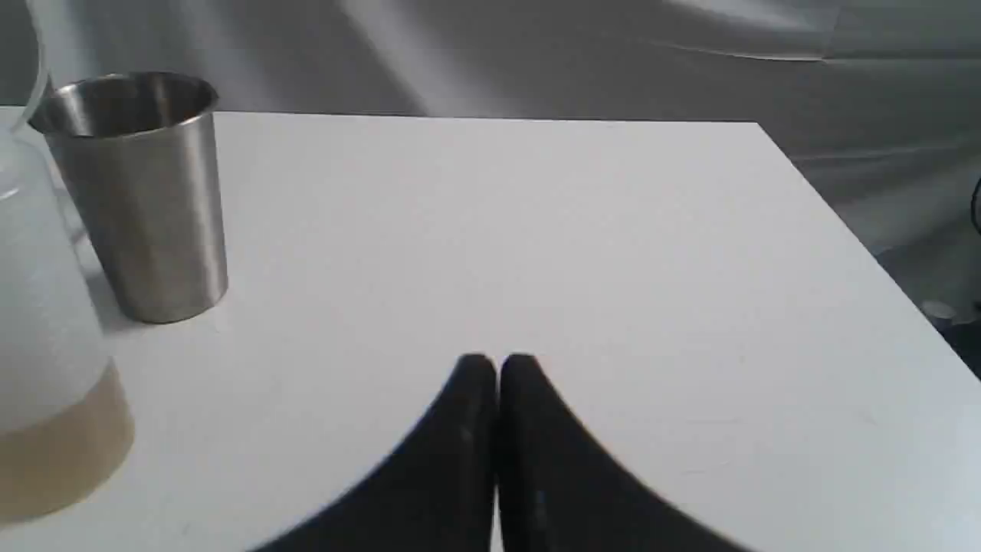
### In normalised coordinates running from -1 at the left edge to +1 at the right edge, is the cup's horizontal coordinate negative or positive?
negative

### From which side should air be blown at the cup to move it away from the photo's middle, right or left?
right

